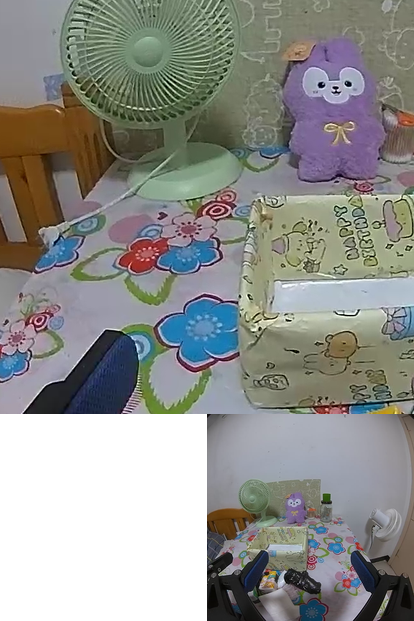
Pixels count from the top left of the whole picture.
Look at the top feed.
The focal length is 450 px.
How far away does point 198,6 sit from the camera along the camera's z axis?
47.0cm

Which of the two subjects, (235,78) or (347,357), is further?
(235,78)

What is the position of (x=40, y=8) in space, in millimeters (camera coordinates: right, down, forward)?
(-307, -333, 690)

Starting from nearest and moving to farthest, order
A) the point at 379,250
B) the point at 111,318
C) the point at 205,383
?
1. the point at 205,383
2. the point at 379,250
3. the point at 111,318

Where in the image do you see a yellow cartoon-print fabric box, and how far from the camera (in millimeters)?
(382, 353), 253 millimeters

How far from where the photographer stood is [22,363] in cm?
37.1

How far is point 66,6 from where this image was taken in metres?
0.683

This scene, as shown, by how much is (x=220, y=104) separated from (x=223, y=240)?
302 millimetres

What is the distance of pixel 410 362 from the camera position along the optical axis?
0.258 meters

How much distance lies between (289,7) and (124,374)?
0.657 metres

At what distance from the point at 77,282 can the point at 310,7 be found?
1.696ft

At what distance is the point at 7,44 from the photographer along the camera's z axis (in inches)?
28.49

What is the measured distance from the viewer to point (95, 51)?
1.624ft

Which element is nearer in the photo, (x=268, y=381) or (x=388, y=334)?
(x=388, y=334)

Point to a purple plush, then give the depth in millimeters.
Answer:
(334,113), 595 millimeters

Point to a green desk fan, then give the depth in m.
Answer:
(152,69), 0.491 m

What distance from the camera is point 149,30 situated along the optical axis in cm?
47.0

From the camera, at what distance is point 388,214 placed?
370mm

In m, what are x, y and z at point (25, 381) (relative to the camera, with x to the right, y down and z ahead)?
(-0.167, 0.148, 0.352)

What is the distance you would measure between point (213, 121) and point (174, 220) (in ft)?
0.810
